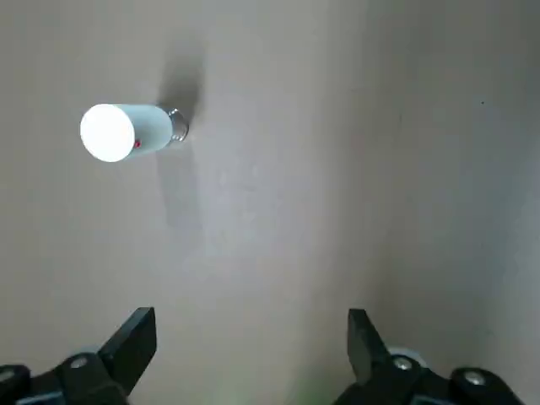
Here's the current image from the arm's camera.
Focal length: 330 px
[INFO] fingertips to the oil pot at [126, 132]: left: 0.143 meters / up: 0.104 meters / forward: 0.191 meters
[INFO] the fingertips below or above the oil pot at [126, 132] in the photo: below
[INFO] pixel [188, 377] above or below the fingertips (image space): below
